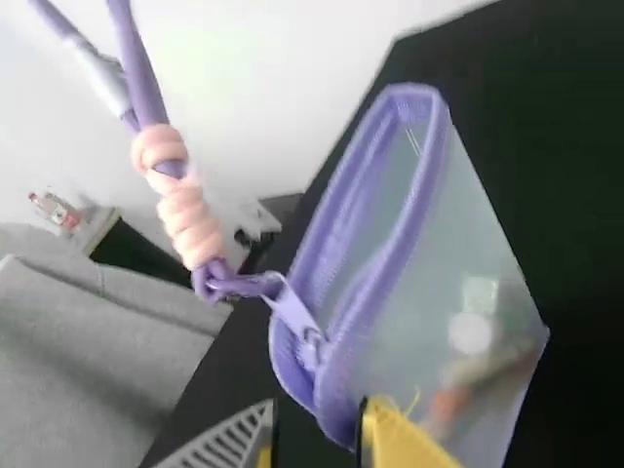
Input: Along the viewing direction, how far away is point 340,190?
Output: 155 mm
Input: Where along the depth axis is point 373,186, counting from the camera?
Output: 156 mm
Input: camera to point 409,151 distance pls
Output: 161 mm
